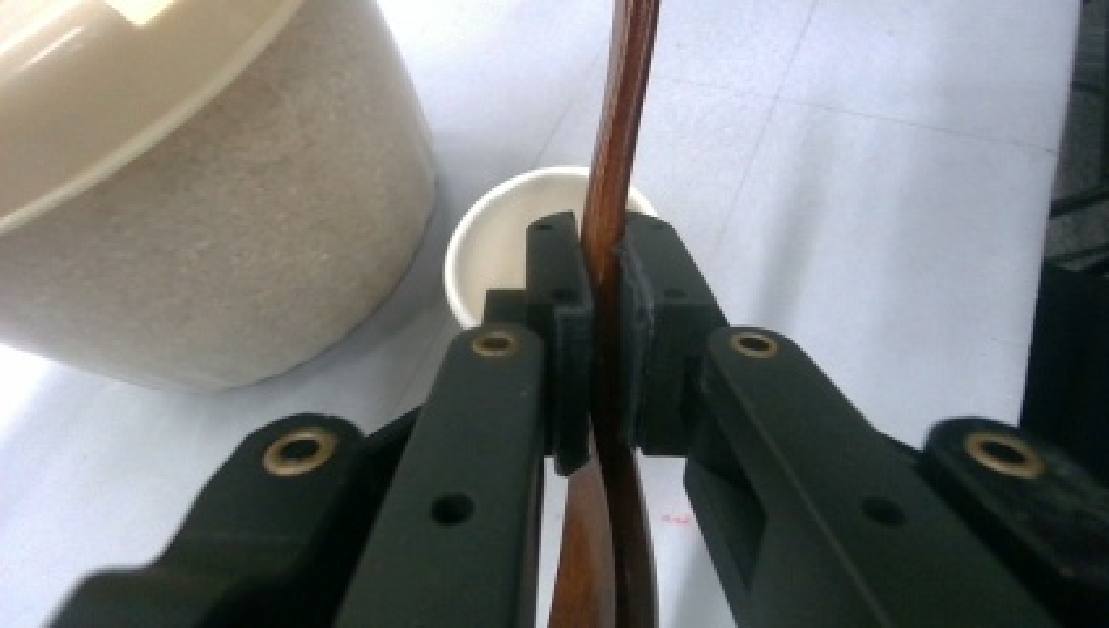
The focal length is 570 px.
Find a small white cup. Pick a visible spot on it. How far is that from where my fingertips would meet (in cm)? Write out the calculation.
Where the fingertips would meet: at (579, 289), depth ≈ 10.8 cm
Small white cup: at (482, 268), depth ≈ 17.5 cm
Forward = object depth - fingertip depth = 17.5 - 10.8 = 6.7 cm
Right of the fingertips ≈ -2.7 cm
Down from the fingertips ≈ -1.0 cm
Total distance = sqrt(forward^2 + right^2 + down^2) = sqrt(6.7^2 + (-2.7)^2 + (-1.0)^2) = 7.3 cm
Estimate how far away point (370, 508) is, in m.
0.066
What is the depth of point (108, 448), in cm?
23.7
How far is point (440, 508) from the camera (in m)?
0.055
